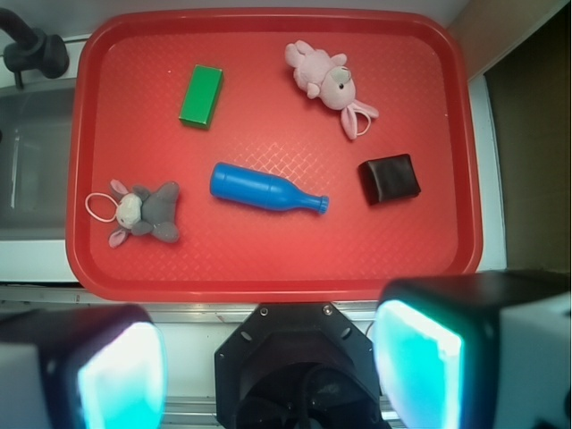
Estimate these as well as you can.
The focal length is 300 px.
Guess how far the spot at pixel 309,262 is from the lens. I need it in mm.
284mm.
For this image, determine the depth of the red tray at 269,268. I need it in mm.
282mm.
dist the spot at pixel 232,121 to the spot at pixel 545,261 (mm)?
328mm.
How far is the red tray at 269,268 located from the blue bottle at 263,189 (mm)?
76mm.
